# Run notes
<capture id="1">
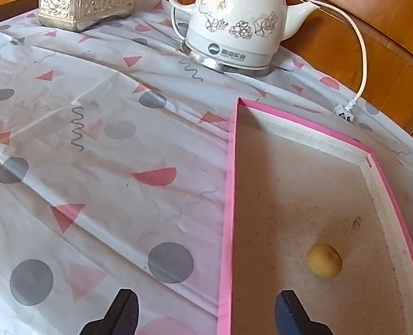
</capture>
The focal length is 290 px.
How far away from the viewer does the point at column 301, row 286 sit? 7.6 inches.
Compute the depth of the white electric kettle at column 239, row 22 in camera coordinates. 14.9 inches.
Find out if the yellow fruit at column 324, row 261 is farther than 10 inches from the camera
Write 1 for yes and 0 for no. 0
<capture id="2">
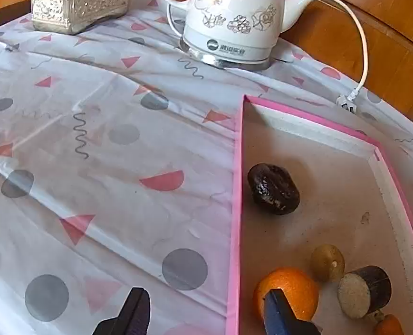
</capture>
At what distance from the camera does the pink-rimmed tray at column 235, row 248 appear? 7.0 inches.
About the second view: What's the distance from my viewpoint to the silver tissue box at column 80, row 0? 16.0 inches.
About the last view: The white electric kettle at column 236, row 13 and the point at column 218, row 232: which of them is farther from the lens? The white electric kettle at column 236, row 13.
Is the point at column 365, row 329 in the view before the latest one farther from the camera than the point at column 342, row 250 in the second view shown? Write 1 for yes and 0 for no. 0
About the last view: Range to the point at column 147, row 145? 10.5 inches.
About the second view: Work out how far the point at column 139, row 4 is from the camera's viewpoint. 22.1 inches.
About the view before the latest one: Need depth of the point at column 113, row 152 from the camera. 9.7 inches.
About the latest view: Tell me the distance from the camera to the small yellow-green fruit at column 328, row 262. 7.3 inches.
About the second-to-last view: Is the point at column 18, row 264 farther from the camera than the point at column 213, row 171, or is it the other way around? The point at column 213, row 171.
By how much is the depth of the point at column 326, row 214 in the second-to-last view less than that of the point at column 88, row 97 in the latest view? 1.7 inches.
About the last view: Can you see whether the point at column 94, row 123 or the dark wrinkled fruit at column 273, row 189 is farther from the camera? The point at column 94, row 123.
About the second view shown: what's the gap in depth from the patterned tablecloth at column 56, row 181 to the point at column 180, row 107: 4.1 inches.
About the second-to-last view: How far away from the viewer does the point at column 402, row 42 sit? 15.7 inches.
